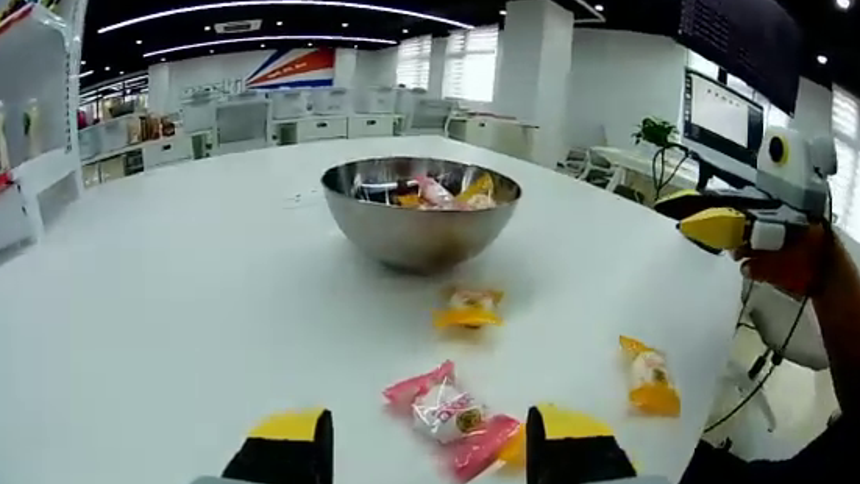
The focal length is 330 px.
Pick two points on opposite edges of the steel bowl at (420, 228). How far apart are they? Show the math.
Physical span ≈ 15.5 cm
Opposite edges: (329, 209), (508, 221)
Apparent span = √((508 - 329)² + (221 - 209)²) = 179 px
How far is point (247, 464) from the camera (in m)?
0.06
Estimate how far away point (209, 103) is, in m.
1.63
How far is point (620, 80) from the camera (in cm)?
377.5
